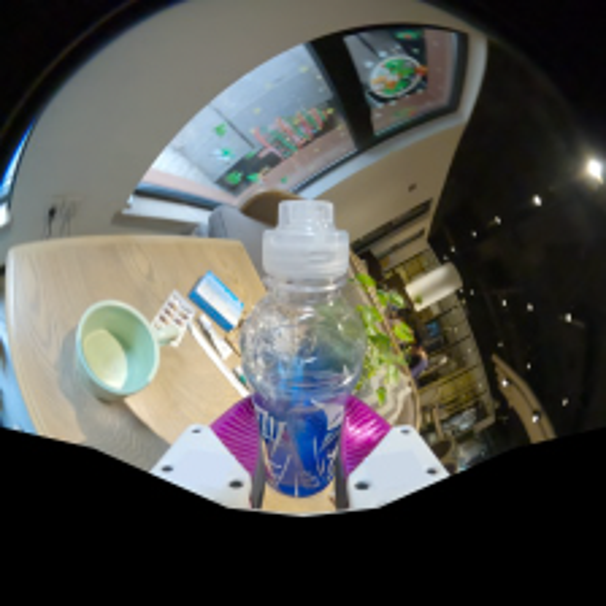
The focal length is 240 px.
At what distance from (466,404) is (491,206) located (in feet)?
17.821

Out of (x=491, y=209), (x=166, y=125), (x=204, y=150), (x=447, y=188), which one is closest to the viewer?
(x=166, y=125)

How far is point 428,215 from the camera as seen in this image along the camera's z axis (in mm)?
4044

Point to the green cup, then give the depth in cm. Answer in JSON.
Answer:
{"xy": [114, 347], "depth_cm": 22.4}

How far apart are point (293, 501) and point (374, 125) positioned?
1846 millimetres

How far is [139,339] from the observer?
228mm

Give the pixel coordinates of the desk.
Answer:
(82, 271)

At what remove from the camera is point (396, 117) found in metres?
1.133

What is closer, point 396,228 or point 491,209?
point 491,209

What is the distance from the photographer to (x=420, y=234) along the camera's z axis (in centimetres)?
542.1

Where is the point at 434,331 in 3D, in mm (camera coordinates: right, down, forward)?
(3490, 800, 5653)

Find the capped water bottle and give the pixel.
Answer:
(298, 339)

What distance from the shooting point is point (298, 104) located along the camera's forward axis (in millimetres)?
823

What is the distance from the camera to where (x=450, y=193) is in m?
2.841

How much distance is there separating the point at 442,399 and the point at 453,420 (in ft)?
2.669

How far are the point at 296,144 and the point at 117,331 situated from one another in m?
1.340

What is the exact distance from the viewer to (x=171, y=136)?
0.530 meters

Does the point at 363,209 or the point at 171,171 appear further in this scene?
the point at 363,209

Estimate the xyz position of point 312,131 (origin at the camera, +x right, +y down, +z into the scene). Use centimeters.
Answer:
(4.5, -96.2, 107.8)

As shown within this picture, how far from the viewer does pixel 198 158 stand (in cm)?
89.2
